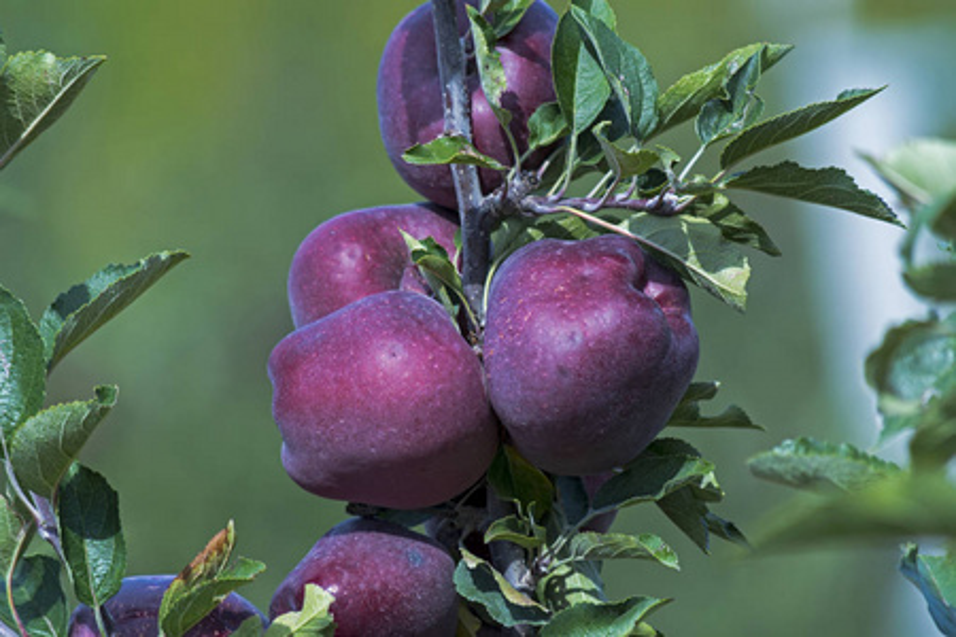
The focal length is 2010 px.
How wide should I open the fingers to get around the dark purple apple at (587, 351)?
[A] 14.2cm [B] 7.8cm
[B] 7.8cm
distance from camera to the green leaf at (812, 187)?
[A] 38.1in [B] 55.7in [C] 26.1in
[C] 26.1in
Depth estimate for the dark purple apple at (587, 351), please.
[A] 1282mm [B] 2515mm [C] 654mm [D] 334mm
[C] 654mm
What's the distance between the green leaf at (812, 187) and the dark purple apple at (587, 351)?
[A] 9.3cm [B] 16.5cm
[A] 9.3cm
